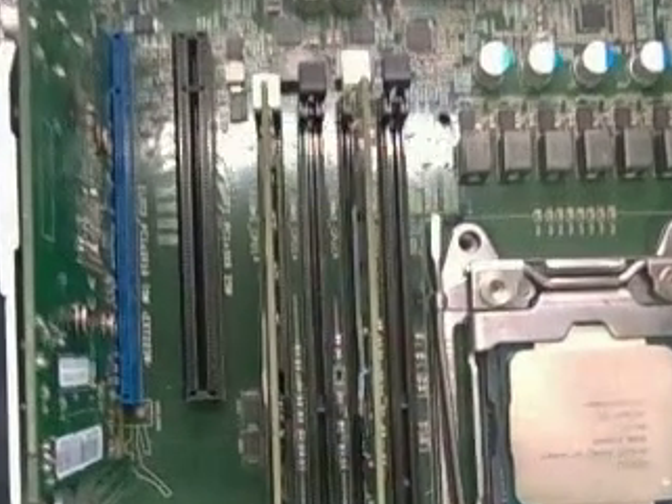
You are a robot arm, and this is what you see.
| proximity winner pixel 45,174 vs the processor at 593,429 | pixel 45,174 |
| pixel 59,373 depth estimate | 0.146 m |
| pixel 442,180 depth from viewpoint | 0.214 m |
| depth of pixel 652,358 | 0.204 m |
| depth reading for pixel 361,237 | 0.209 m |
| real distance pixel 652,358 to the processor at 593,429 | 0.023 m |
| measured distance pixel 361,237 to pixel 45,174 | 0.086 m |
